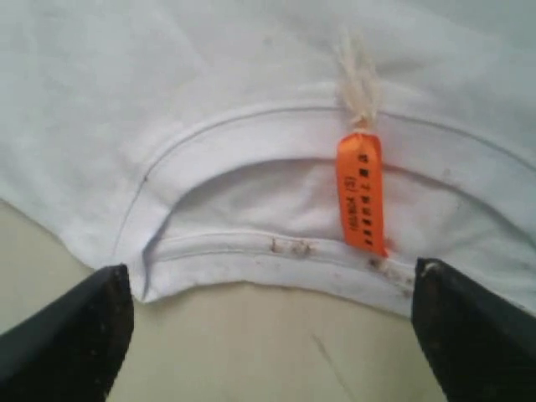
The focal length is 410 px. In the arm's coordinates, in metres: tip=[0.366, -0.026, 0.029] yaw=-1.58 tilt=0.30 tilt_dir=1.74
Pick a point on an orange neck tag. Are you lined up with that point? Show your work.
Orange neck tag: at (362, 194)
Going straight down, the gripper lands at: (302, 223)
Offset right in the image ≈ 0.021 m
Offset up in the image ≈ 0.022 m
Image right, in the arm's axes = (cos(yaw), sin(yaw)) = (cos(-1.58), sin(-1.58)) = (-0.009, -1.000)
Image up, in the arm's axes = (-sin(yaw), cos(yaw)) = (1.000, -0.009)
Move = offset right × image right + offset up × image up = 0.021 × (-0.009, -1.000) + 0.022 × (1.000, -0.009) = (0.022, -0.021) m
New position = tip + move = (0.366, -0.026) + (0.022, -0.021) = (0.388, -0.047) m
Length of the move = √(0.022² + (-0.021)²) = 0.030 m
Lined up (within 0.02 m)? 0.030 ≥ 0.02, so no
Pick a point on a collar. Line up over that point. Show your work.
Collar: at (252, 250)
Going straight down, the gripper lands at: (302, 223)
Offset right in the image ≈ -0.021 m
Offset up in the image ≈ -0.016 m
Image right, in the arm's axes = (cos(yaw), sin(yaw)) = (cos(-1.58), sin(-1.58)) = (-0.009, -1.000)
Image up, in the arm's axes = (-sin(yaw), cos(yaw)) = (1.000, -0.009)
Move = offset right × image right + offset up × image up = -0.021 × (-0.009, -1.000) + (-0.016) × (1.000, -0.009) = (-0.016, 0.021) m
New position = tip + move = (0.366, -0.026) + (-0.016, 0.021) = (0.350, -0.005) m
Length of the move = √((-0.016)² + 0.021²) = 0.026 m
Lined up to begin with (within 0.02 m)? 0.026 ≥ 0.02, so no
